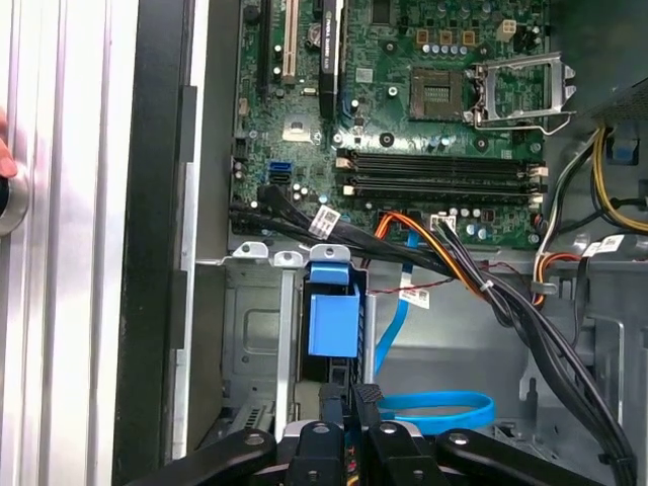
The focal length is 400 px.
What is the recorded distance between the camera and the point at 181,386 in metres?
0.162

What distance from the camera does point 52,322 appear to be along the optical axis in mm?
332

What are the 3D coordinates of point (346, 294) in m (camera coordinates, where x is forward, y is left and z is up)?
(0.177, -0.011, -0.020)

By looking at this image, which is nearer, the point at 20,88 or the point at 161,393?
the point at 161,393

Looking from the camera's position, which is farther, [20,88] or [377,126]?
[20,88]

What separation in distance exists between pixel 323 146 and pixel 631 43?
0.670 feet

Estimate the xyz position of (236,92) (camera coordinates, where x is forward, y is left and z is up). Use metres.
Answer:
(0.316, 0.067, 0.122)

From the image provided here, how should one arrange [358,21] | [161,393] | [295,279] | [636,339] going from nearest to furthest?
[161,393] → [295,279] → [636,339] → [358,21]

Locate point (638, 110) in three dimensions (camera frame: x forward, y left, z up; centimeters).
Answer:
(27.0, -21.6, 9.3)

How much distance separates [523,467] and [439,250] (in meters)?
0.175

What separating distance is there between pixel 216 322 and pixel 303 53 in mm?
220

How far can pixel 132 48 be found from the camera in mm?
340

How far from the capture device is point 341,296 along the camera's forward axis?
0.173m

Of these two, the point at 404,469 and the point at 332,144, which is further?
the point at 332,144

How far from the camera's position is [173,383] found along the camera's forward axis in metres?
0.161

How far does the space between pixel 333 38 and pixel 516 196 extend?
0.174 metres

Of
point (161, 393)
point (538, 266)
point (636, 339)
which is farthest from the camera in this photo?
point (538, 266)

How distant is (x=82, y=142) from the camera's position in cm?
33.7

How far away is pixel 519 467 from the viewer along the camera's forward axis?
9.7cm

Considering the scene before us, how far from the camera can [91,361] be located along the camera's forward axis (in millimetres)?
331

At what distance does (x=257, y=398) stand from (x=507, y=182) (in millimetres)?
259

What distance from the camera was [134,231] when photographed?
6.17 inches

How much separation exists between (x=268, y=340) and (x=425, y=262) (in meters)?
0.143
